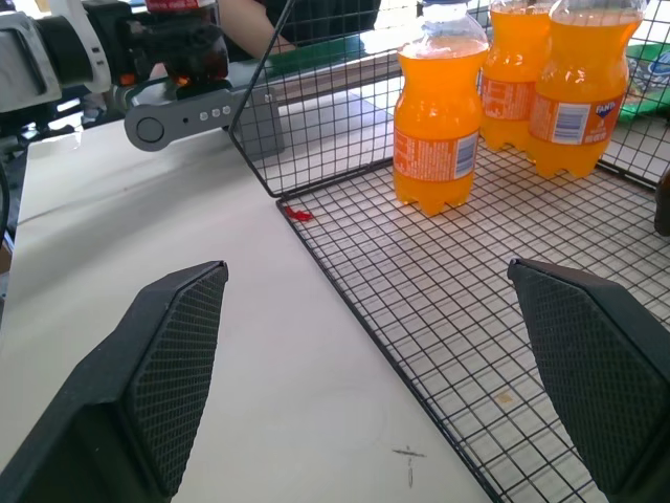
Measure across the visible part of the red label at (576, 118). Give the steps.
Physical size ≈ 3.1 cm
Opposite edges: (576, 103), (576, 144)
Size in pixels = 144 - 103 = 41 px
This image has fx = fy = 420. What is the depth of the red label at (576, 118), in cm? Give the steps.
Depth = focal length * physical size / size in pixels = 420 * 3.1 / 41 = 31.8 cm
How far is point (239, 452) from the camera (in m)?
0.19
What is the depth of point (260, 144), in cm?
42.1
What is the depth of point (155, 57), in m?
0.34
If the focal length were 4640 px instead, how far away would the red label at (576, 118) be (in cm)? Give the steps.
Depth = focal length * physical size / size in pixels = 4640 * 3.1 / 41 = 350.8 cm
